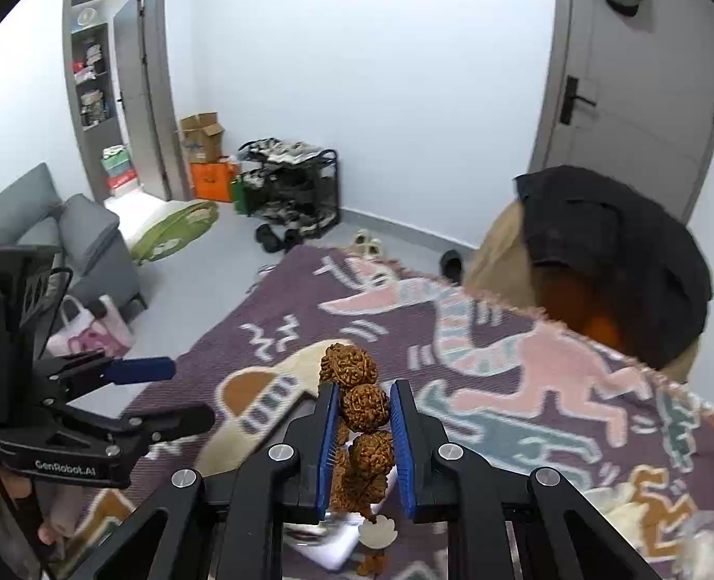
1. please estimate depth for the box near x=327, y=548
0.199 m.
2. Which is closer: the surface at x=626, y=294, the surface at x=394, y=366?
The surface at x=394, y=366.
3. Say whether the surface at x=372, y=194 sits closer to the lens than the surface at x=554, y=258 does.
Nope.
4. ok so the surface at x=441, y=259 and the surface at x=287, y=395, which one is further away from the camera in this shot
The surface at x=441, y=259.
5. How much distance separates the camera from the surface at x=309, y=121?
1.691 m.
